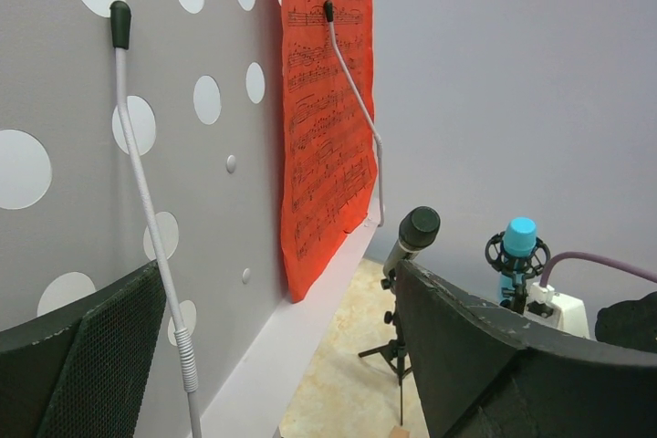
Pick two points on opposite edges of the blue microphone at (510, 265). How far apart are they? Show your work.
True span ≈ 13.2 cm
Edge pixels: (498, 292), (532, 221)
Span in the image = √((532 - 498)² + (292 - 221)²) = 79 px
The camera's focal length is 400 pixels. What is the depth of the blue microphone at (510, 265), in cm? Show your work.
Depth = focal length × true span / span in the image = 400 × 13.2 / 79 = 66.8 cm
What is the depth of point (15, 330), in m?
0.08
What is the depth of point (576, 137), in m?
0.67
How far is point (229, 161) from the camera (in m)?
0.20
